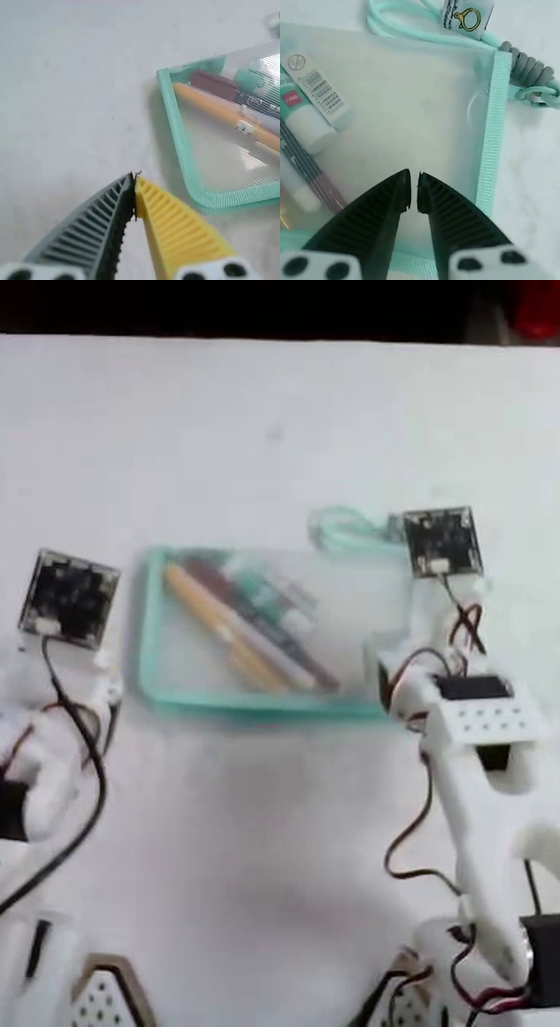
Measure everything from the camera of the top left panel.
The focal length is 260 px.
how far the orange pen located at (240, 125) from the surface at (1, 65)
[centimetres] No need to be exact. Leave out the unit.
26
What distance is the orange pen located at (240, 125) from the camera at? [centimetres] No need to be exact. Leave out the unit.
21
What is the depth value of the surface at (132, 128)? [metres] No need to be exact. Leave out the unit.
0.24
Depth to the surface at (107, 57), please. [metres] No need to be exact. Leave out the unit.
0.28
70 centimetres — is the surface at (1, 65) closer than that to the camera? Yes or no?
yes
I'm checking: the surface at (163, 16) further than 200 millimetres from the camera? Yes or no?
yes
